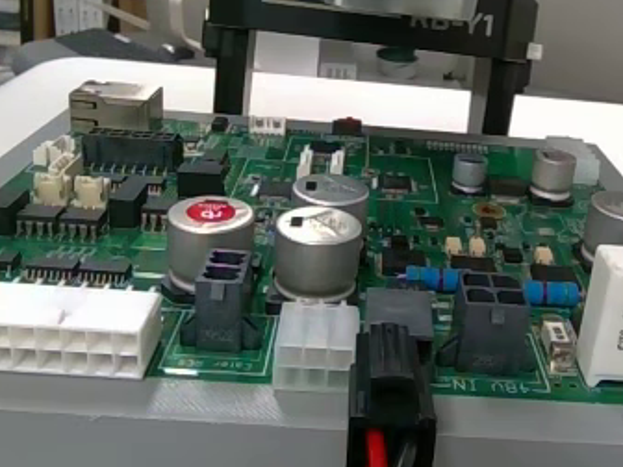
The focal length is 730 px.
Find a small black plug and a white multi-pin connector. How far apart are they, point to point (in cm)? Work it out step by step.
Small black plug: at (394, 375), depth ~ 11.9 cm
White multi-pin connector: at (52, 327), depth ~ 12.5 cm
Offset in the image plane ~ 5.9 cm
Depth offset = 12.5 - 11.9 = 0.6 cm
Distance = sqrt(offset in the image plane**2 + depth offset**2) = sqrt(5.9**2 + 0.6**2) = 5.9 cm
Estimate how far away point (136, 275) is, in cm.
16.4
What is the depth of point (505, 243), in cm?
19.4
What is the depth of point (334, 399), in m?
0.13
